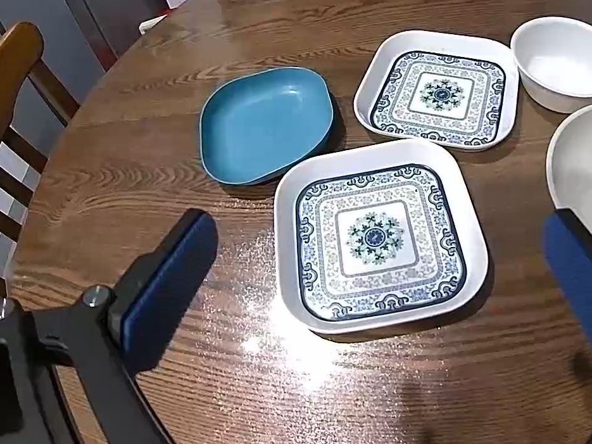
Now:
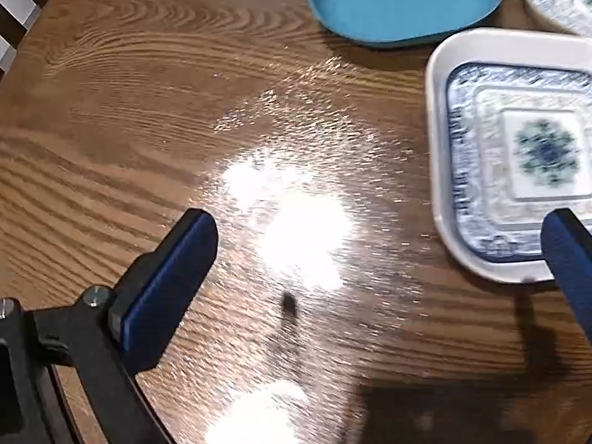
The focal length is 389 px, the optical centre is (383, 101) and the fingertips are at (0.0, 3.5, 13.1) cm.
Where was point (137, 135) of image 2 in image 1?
[116, 263]
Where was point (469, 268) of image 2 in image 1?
[312, 328]
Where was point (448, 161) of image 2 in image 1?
[297, 256]
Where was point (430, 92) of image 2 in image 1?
[276, 214]
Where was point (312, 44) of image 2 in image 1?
[213, 188]
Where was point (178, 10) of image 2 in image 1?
[130, 173]
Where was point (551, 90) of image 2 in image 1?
[380, 188]
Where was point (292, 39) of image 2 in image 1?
[201, 187]
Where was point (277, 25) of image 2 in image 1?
[191, 177]
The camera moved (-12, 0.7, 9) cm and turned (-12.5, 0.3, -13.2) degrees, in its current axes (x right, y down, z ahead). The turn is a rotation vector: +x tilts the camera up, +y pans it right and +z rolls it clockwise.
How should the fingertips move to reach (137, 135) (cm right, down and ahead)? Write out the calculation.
In image 1: (116, 263)
Lens distortion: too large to triangulate
Depth ≈ 20.2 cm
Right of the camera ≈ -15.0 cm
Down from the camera ≈ 2.1 cm
Offset = (right, down, depth) − fingertips = (-15.0, 2.1, 20.2) − (0.0, 3.5, 13.1) = (-15.0, -1.4, 7.1) cm
Is that point where the fingertips would close? no
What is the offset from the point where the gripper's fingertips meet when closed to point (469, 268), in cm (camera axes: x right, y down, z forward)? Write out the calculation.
In image 1: (312, 328)
Lens distortion: too large to triangulate
Depth ≈ 16.7 cm
Right of the camera ≈ 4.0 cm
Down from the camera ≈ 7.8 cm
Offset = (right, down, depth) − fingertips = (4.0, 7.8, 16.7) − (0.0, 3.5, 13.1) = (4.0, 4.3, 3.6) cm
Is that point where the fingertips would close? no
